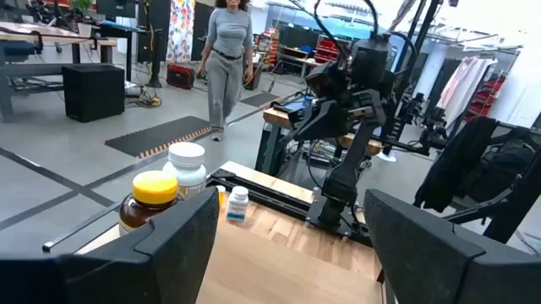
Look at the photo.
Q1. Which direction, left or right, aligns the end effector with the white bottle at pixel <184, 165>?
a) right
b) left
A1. b) left

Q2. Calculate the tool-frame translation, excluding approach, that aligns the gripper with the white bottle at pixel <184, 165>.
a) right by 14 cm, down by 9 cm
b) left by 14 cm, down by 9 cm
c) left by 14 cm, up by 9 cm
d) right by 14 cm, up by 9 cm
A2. b) left by 14 cm, down by 9 cm

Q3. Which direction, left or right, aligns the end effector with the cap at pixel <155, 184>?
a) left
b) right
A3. a) left

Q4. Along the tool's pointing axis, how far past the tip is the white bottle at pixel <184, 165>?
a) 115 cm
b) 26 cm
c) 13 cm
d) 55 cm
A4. b) 26 cm

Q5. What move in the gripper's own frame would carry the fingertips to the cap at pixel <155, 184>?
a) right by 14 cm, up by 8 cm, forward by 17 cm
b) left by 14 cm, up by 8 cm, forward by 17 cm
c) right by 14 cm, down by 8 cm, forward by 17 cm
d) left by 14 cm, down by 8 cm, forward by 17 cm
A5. d) left by 14 cm, down by 8 cm, forward by 17 cm

